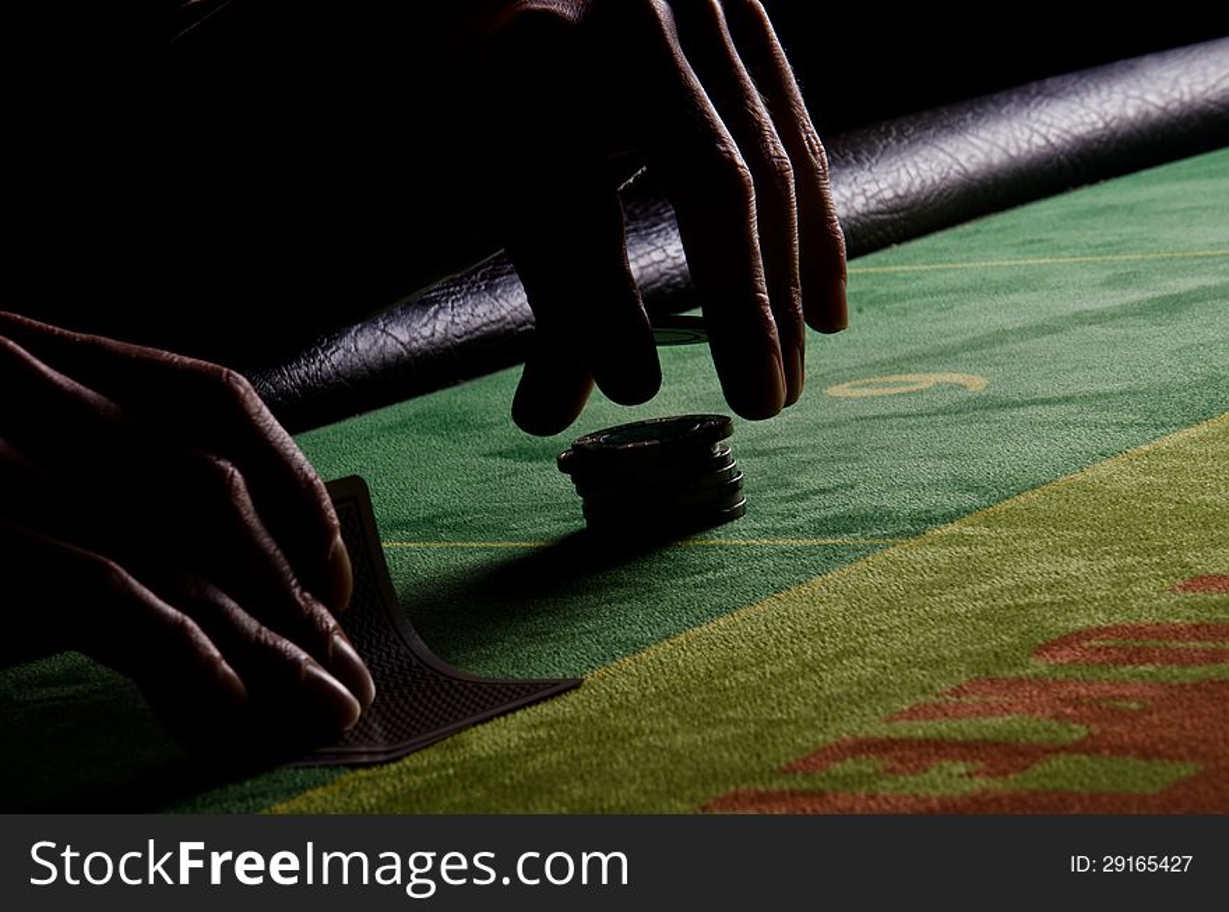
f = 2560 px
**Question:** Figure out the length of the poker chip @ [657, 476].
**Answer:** 4.2 centimeters

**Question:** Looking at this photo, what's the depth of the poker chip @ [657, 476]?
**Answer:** 59.1 centimeters

